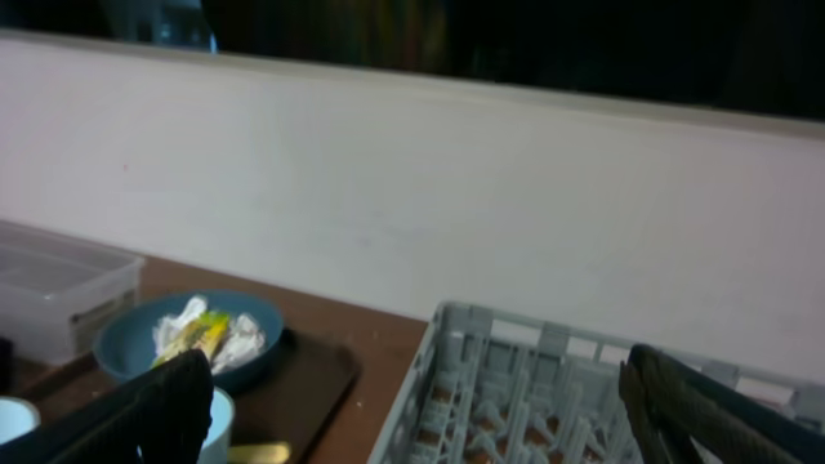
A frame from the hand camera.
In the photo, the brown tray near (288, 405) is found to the left of the gripper.
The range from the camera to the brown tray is 475 millimetres.
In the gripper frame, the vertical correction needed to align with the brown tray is 308 millimetres down.
